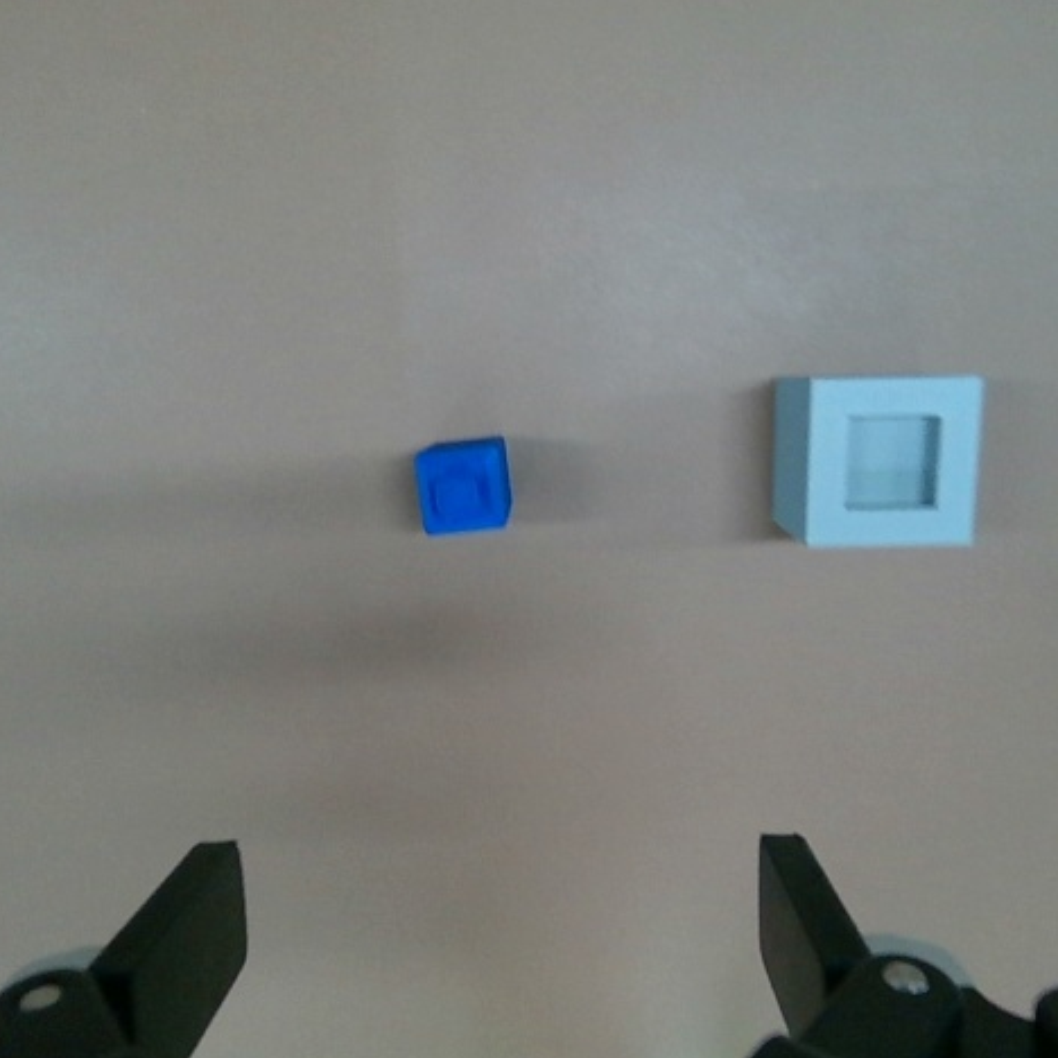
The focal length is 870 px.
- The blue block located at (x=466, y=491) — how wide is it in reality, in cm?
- I'd put it at 5 cm.
